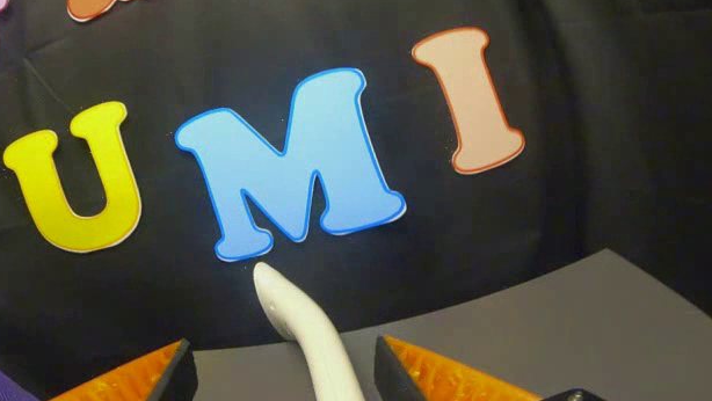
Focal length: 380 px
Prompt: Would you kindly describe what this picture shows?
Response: Colourful cut-out letters, including a yellow U, a blue M and a peach I, lie against a black backing, with a white curved object and orange gripper fingers in front.

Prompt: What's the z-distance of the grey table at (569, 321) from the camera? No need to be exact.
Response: 298 millimetres, roughly.

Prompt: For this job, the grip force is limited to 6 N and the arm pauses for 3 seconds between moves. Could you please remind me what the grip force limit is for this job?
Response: The grip force limit is 6 N.

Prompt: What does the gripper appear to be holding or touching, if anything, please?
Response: Apparently a white, curved object

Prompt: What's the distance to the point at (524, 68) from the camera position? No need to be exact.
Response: It's 648 millimetres away.

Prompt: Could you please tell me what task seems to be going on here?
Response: Possibly pointing at letters

